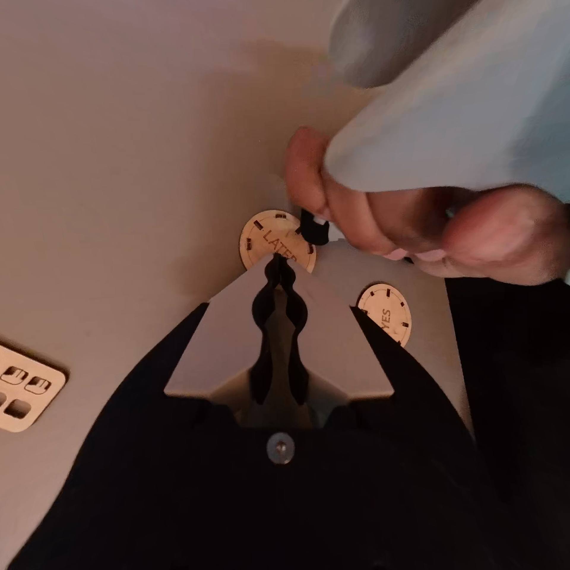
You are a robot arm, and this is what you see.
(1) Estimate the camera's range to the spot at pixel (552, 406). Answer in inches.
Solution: 6.1 inches
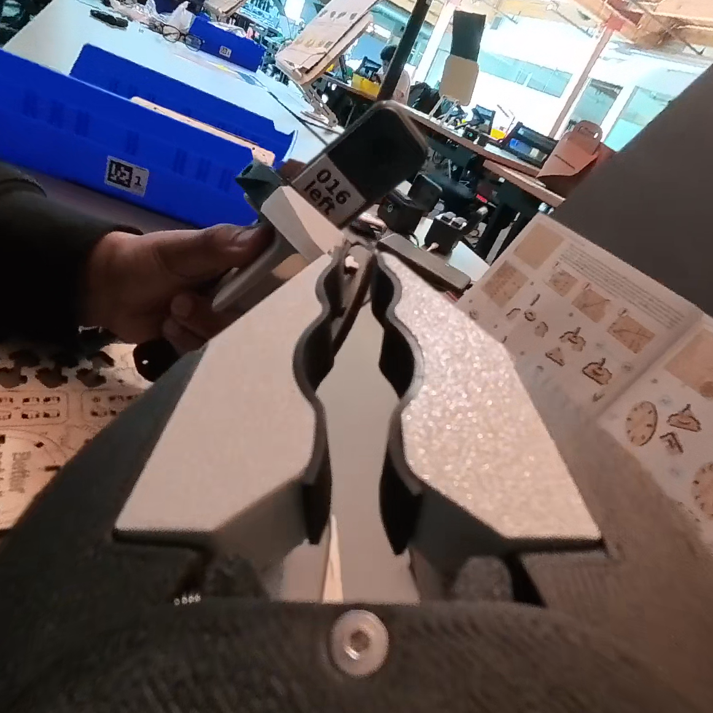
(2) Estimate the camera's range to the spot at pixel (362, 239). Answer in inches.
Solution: 27.2 inches
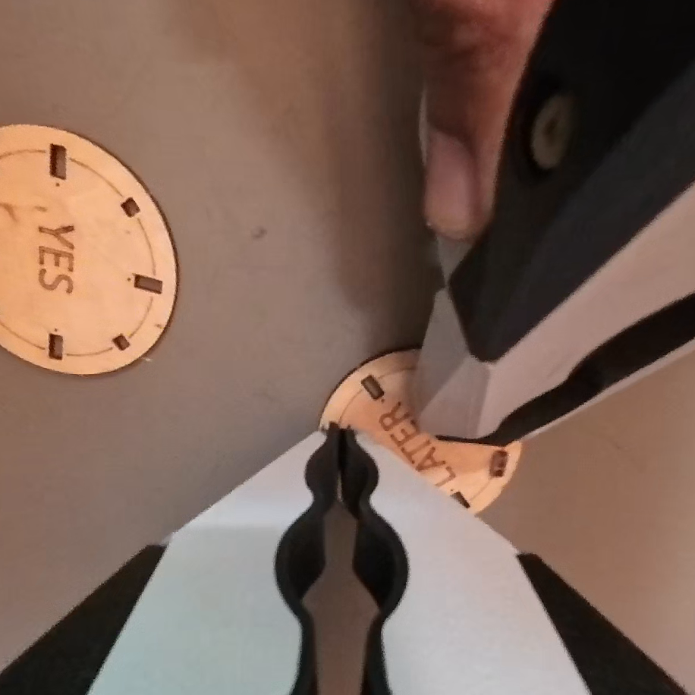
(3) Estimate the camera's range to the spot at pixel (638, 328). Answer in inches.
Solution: 4.4 inches
